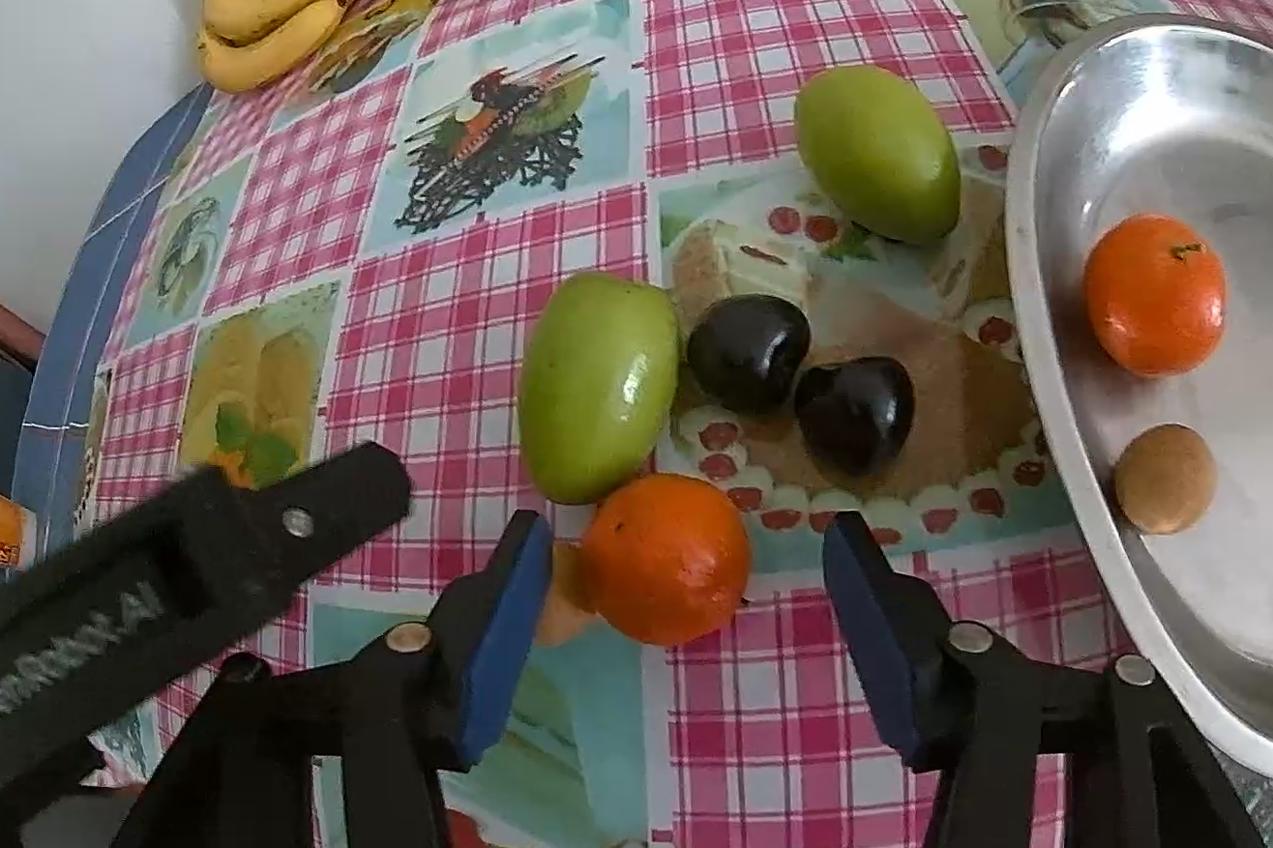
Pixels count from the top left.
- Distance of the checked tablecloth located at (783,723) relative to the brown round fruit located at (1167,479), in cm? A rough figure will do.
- 10 centimeters
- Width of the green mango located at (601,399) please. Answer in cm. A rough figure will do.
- 4 centimeters
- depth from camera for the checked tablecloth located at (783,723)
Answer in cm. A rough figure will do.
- 12 centimeters
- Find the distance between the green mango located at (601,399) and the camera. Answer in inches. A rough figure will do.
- 5 inches
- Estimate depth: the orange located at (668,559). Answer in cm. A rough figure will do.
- 11 centimeters
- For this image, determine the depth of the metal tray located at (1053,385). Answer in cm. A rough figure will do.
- 10 centimeters
